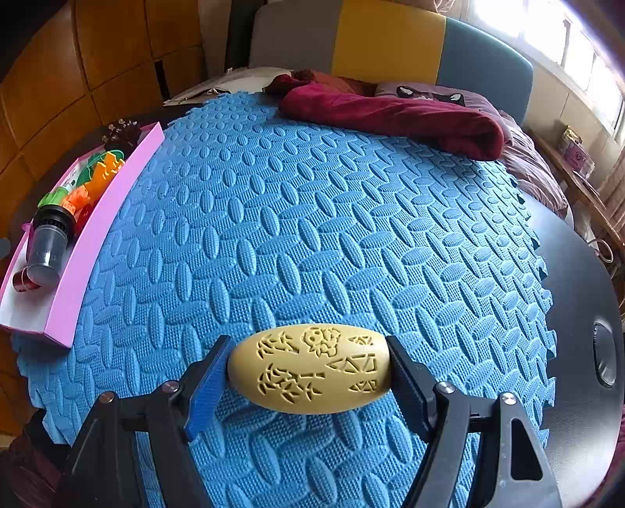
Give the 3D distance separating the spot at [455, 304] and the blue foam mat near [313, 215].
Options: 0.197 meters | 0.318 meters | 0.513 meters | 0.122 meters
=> 0.122 meters
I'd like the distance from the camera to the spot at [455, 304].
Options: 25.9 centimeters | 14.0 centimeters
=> 14.0 centimeters
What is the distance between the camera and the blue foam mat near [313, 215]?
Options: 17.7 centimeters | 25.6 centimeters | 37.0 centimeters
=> 17.7 centimeters
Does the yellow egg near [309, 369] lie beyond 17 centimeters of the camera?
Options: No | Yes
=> No
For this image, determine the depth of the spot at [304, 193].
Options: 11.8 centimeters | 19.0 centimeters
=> 19.0 centimeters
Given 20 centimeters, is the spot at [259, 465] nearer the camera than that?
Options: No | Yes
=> Yes
